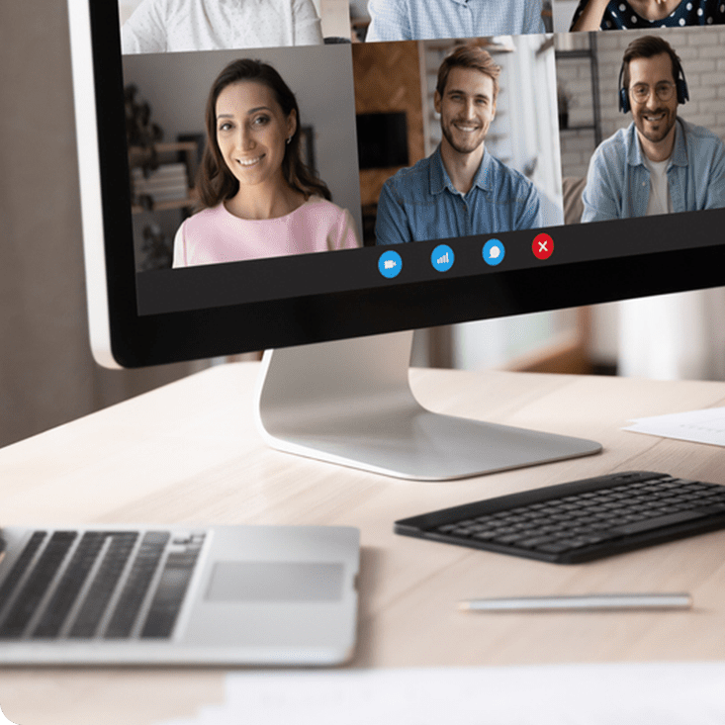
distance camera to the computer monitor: 1.36 metres
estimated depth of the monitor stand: 1.46 metres
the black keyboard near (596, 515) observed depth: 1.23 metres
